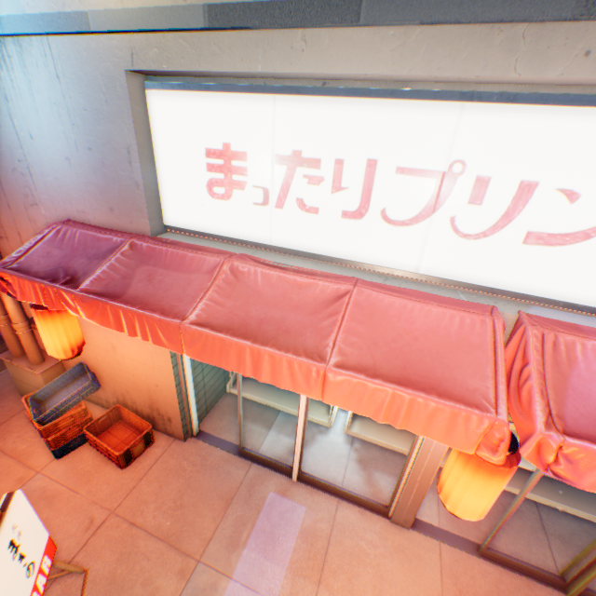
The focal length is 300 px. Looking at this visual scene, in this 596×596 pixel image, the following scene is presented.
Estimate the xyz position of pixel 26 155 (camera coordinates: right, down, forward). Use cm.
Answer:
(-341, -180, 374)

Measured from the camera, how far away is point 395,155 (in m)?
2.54

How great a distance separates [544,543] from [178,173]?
23.2 ft

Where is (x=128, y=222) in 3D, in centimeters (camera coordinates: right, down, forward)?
(-206, -92, 362)

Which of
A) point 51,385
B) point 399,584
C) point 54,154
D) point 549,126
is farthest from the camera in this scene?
point 51,385

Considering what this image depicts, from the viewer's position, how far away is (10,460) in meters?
4.84

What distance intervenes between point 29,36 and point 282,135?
2867 mm

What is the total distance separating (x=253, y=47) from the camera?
2.37 meters

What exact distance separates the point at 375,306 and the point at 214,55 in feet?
8.28

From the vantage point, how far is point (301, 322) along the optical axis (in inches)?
105

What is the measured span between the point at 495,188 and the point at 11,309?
22.2 feet

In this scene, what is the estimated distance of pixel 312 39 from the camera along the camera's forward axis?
87.2 inches

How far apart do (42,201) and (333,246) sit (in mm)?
3986

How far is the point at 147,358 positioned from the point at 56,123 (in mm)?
3235

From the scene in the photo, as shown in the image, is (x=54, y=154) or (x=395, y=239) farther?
(x=54, y=154)

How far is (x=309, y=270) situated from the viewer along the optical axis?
3045 mm

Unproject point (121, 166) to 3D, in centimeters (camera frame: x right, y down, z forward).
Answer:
(-196, -146, 330)

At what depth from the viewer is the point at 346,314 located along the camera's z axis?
254 centimetres

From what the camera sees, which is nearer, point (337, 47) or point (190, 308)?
point (337, 47)

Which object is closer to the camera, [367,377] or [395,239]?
[367,377]

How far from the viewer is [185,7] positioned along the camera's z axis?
2420 millimetres

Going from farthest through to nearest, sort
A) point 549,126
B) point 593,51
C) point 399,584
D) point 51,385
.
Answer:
point 51,385, point 399,584, point 549,126, point 593,51

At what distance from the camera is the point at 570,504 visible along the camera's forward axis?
4.76m
